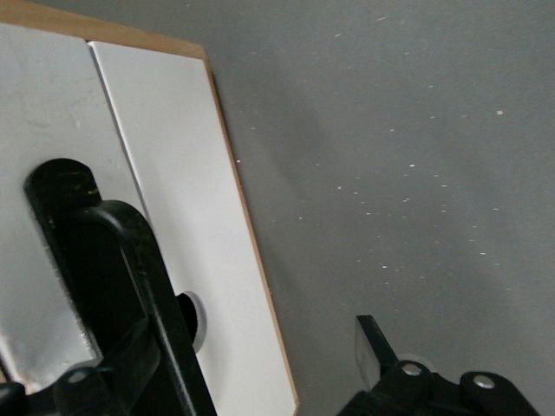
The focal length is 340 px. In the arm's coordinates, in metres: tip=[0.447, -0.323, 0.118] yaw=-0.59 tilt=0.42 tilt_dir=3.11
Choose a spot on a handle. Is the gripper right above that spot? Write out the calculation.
Handle: pixel (112, 251)
Where the gripper would land: (322, 242)
Gap right in the picture ≈ -0.061 m
Gap up in the picture ≈ 0.047 m (measured in the arm's xy plane; from this camera angle, the point appears below the landing spot)
Picture right, in the arm's axes = (cos(yaw), sin(yaw)) = (cos(-0.59), sin(-0.59)) = (0.831, -0.556)
Picture up, in the arm's axes = (-sin(yaw), cos(yaw)) = (0.556, 0.831)
Move = gap right × picture right + gap up × picture up = -0.061 × (0.831, -0.556) + 0.047 × (0.556, 0.831) = (-0.025, 0.073) m
Target = tip + move = (0.447, -0.323) + (-0.025, 0.073) = (0.422, -0.250) m
Distance to move = √((-0.025)² + 0.073²) = 0.077 m
Lined up (within 0.02 m)? 0.077 ≥ 0.02, so no
